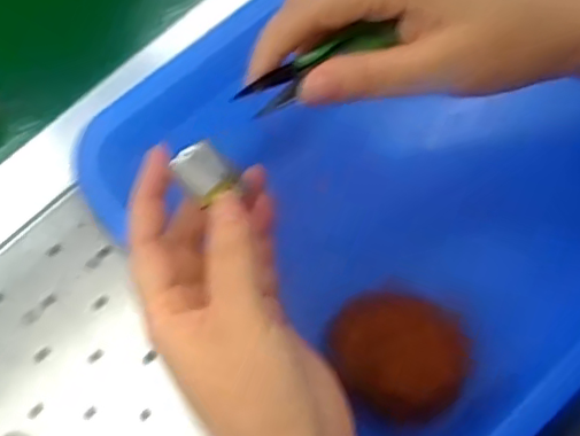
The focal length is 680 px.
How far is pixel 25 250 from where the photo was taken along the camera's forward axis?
0.364 m

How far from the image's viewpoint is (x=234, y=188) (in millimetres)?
288

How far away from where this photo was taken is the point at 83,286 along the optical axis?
36.2 cm

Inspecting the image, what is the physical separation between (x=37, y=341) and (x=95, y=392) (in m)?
0.041

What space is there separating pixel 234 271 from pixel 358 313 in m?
0.110

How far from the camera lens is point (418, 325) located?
0.360 metres

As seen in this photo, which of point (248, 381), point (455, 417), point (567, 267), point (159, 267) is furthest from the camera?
point (567, 267)

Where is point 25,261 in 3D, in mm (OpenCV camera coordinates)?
(-144, 24, 362)

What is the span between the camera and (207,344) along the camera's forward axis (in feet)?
0.856

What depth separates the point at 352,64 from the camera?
0.854 feet

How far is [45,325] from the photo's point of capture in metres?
0.353

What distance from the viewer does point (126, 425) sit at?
0.345 metres

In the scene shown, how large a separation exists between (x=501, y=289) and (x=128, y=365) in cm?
20.0

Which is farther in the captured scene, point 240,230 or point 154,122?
point 154,122

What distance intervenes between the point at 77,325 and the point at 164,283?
0.098 meters

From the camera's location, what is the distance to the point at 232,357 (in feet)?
0.842

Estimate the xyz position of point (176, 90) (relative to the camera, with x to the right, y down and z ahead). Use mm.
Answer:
(-61, -69, 362)

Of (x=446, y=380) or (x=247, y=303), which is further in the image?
(x=446, y=380)

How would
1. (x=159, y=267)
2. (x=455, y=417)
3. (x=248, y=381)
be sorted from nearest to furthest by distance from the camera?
(x=248, y=381)
(x=159, y=267)
(x=455, y=417)

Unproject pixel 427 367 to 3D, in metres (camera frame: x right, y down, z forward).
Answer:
(0.067, 0.074, 0.352)

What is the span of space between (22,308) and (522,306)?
10.27 inches

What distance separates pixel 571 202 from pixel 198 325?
238 mm
